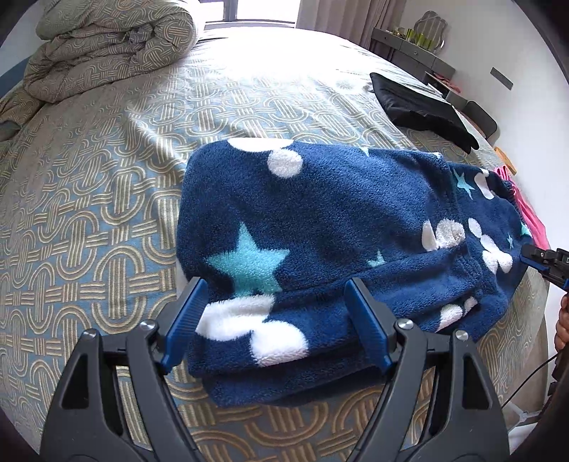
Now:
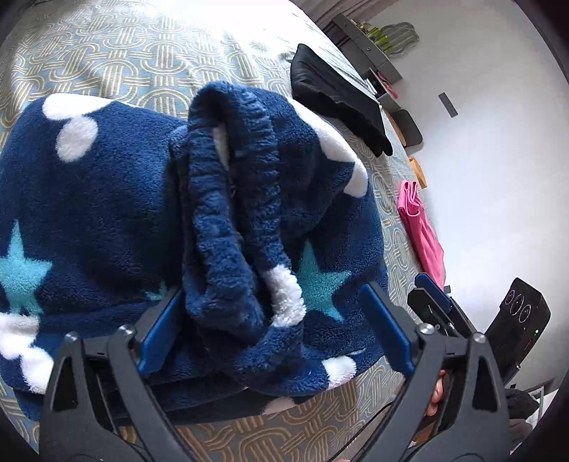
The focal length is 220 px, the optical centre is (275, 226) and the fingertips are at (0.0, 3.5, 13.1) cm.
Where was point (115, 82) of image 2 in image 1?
[260, 132]
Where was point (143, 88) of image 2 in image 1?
[285, 135]
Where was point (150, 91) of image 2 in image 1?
[292, 136]
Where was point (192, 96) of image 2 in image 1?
[327, 136]
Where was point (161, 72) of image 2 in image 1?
[291, 121]
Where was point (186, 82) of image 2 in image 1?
[315, 126]
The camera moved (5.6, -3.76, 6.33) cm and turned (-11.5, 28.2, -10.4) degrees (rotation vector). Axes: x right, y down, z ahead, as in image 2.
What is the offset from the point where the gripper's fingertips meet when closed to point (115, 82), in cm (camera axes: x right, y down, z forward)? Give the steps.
Match in image 1: (260, 132)
Lens distortion: too large to triangulate
Estimated depth ≈ 14.4 cm
Right of the camera ≈ -16.8 cm
Down from the camera ≈ -15.1 cm
From the fingertips = (right, down, depth) - fingertips = (-16.8, -15.1, 14.4) - (0.0, 3.5, 13.1) = (-16.8, -18.6, 1.3) cm
Would closing now pinch that exact spot? no
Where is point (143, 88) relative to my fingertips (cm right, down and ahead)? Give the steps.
Match in image 1: (285, 135)
Lens distortion: too large to triangulate
Estimated depth ≈ 16.4 cm
Right of the camera ≈ -13.8 cm
Down from the camera ≈ -14.4 cm
From the fingertips = (right, down, depth) - fingertips = (-13.8, -14.4, 16.4) - (0.0, 3.5, 13.1) = (-13.8, -17.9, 3.3) cm
Would closing now pinch that exact spot? no
